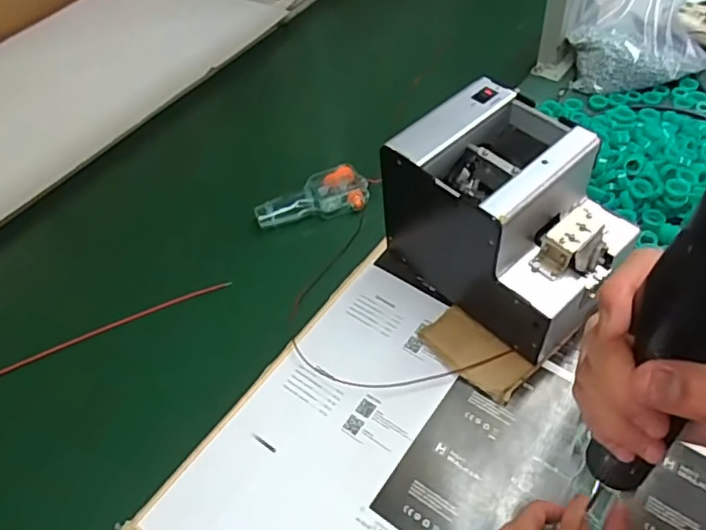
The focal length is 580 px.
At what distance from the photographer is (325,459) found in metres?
0.471

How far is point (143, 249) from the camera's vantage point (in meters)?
0.885

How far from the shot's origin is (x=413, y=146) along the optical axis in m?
0.464

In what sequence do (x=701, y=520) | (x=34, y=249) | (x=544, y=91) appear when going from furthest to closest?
(x=34, y=249) > (x=544, y=91) > (x=701, y=520)

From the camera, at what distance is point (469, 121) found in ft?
1.583

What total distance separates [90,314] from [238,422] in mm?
494

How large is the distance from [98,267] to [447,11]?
0.751 m

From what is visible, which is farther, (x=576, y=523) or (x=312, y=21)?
(x=312, y=21)

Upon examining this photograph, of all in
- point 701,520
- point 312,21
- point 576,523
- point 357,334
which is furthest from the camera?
point 312,21

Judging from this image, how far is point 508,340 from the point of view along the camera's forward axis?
0.507 meters

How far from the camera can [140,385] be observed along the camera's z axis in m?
0.623

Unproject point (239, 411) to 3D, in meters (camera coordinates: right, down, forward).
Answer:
(-0.097, 0.125, 0.500)

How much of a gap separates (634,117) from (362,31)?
1.824 ft

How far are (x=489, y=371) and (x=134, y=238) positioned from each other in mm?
598

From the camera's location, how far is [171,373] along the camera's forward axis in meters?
0.622

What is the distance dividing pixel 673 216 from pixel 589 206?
6.09 inches

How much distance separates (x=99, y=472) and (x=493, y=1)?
1032 mm

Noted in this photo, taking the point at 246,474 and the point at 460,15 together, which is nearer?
the point at 246,474

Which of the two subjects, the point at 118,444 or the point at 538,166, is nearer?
the point at 538,166

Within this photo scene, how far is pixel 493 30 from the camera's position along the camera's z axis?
107.6cm

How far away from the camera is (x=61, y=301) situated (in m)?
0.867

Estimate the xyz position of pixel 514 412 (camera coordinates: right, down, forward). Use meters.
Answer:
(0.135, 0.123, 0.481)

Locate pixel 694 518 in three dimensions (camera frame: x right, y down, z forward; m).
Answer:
(0.252, 0.187, 0.421)
